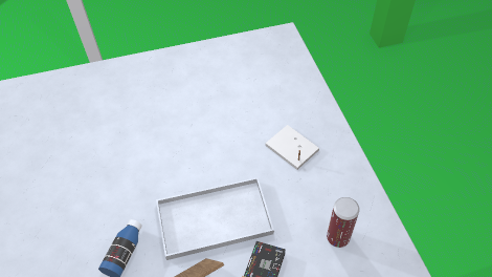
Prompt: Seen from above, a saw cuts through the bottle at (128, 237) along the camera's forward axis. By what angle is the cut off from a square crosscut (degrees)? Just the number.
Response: 71

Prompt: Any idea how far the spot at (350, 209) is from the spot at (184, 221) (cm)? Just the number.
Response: 37.6

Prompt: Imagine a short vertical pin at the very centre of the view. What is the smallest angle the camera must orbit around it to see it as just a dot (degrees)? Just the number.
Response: 38

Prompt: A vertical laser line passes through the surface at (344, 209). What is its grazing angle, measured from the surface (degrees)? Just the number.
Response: 89

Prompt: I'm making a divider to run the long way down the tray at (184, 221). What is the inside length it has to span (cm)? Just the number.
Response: 23.1

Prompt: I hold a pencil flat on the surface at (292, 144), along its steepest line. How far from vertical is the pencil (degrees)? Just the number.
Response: 89

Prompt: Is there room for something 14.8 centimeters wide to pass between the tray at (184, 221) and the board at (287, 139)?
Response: No

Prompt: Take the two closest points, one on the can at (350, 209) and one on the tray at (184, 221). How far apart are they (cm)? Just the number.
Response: 11.8

